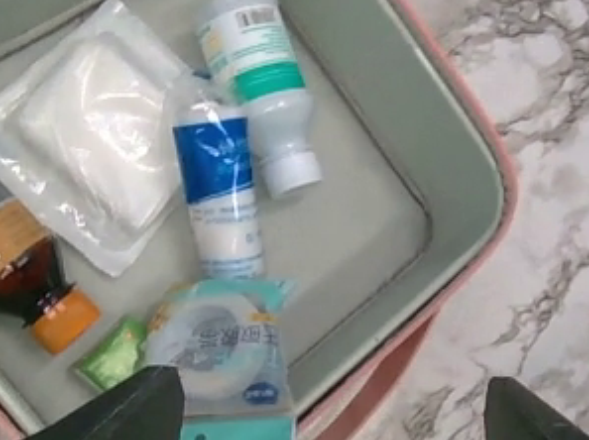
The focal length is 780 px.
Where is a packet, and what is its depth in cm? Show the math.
Pixel: (78, 135)
Edges: (34, 64), (173, 203)
Apparent size = √((173 − 34)² + (203 − 64)²) = 197 px
Actual size ≈ 9.2 cm
Distance = focal length × actual size ÷ apparent size = 780 × 9.2 ÷ 197 = 36.4 cm
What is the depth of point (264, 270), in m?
0.383
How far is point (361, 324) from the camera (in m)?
0.389
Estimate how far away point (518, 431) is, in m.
0.119
